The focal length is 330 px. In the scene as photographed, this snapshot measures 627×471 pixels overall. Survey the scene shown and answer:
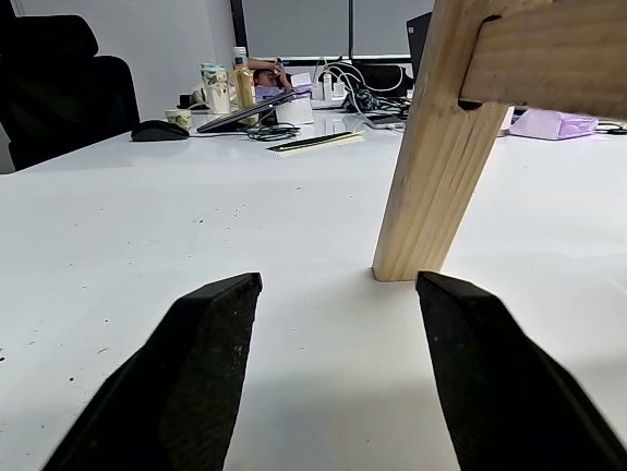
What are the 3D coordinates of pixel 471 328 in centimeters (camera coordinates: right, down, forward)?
(3.2, 1.9, 6.3)

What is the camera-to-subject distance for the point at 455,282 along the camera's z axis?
3.33 inches

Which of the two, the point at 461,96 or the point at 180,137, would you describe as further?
the point at 180,137

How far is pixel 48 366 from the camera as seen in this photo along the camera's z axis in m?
0.148

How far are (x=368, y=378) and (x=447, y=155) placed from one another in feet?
0.359

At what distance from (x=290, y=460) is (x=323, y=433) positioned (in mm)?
14

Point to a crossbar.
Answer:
(580, 55)

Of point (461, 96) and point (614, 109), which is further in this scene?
point (461, 96)

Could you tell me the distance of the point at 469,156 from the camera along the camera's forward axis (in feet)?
0.519

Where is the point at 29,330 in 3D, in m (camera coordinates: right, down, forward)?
(-0.146, 0.049, 0.172)

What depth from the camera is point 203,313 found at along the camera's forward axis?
68mm

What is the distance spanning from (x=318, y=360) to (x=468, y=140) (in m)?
0.122

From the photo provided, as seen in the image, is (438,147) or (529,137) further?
(529,137)

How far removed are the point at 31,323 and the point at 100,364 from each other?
0.063m

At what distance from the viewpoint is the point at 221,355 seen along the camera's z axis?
2.87 inches

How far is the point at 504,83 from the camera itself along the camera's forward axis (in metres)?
0.110

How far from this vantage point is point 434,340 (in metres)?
0.086

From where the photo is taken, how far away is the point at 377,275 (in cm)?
20.4
